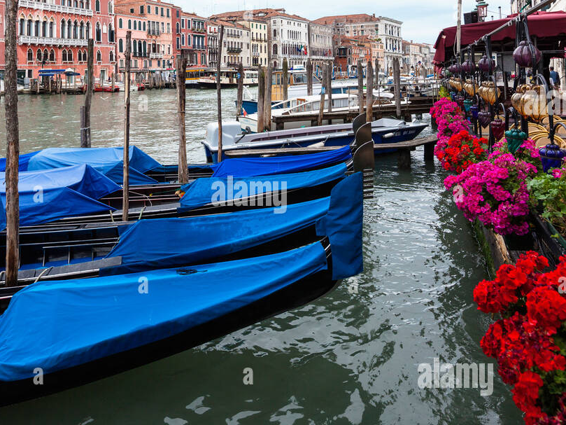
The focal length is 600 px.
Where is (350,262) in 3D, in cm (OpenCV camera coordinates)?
(48, 36, 437)

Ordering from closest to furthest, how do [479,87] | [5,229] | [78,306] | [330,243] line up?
[78,306] < [330,243] < [5,229] < [479,87]

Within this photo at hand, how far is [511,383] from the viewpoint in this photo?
2.04m

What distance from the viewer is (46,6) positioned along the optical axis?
42526 mm

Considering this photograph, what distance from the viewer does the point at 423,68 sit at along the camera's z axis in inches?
3020

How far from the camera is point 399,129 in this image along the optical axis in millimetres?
13449

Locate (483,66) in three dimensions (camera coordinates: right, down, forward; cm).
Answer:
(224, -164, 698)

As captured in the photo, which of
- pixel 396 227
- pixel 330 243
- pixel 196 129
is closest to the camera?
pixel 330 243

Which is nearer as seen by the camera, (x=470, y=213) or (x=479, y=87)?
(x=470, y=213)

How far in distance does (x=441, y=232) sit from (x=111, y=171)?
4.36 m

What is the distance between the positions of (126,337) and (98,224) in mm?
2833

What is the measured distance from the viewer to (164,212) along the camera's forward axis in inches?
276

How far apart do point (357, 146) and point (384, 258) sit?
148 centimetres

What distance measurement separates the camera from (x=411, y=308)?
5341 millimetres

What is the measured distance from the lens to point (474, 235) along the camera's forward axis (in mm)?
7522

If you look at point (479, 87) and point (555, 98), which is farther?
point (479, 87)

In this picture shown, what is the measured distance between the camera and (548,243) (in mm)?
3107

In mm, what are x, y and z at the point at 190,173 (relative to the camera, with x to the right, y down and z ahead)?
(-1482, -616, 9630)

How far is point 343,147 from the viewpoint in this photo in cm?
958

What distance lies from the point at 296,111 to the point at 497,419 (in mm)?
18247

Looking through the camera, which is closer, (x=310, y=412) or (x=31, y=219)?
(x=310, y=412)

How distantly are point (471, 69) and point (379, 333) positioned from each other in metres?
4.64

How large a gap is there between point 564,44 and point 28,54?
40.6 metres
